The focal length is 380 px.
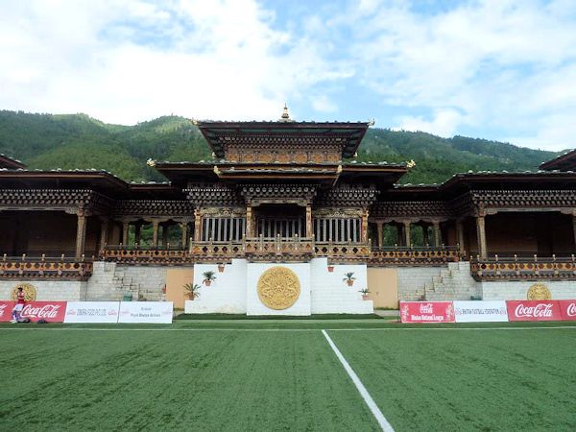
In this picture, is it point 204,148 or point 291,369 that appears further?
point 204,148

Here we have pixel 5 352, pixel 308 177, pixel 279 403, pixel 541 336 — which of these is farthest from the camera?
pixel 308 177

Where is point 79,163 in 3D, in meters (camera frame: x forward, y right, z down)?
(59.16, -32.49, -8.14)

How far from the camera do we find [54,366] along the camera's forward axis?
8.53m

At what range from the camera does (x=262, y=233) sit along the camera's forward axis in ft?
69.4

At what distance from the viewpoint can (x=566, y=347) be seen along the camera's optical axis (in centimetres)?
1081

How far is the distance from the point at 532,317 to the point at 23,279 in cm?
2534

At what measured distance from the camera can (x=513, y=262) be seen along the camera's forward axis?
20.9 metres

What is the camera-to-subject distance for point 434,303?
1631 cm

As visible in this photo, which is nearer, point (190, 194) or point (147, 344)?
point (147, 344)

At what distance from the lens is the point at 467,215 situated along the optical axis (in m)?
23.1

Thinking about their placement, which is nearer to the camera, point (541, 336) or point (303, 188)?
point (541, 336)

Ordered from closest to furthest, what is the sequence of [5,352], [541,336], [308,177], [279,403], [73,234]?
[279,403], [5,352], [541,336], [308,177], [73,234]

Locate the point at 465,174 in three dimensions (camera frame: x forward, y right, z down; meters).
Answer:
(20.89, 9.73, -2.29)

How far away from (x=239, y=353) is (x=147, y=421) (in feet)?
16.0

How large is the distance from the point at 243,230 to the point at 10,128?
77.5 m

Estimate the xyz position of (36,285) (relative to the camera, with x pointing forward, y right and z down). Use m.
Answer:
(20.69, -13.71, 3.79)

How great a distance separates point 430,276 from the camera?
22969 millimetres

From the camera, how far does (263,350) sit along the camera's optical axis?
1035 centimetres

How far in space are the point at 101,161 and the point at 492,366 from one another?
6503 cm

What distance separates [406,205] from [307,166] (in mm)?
7654

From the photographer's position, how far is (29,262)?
21.0 metres

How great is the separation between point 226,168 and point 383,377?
16.7m
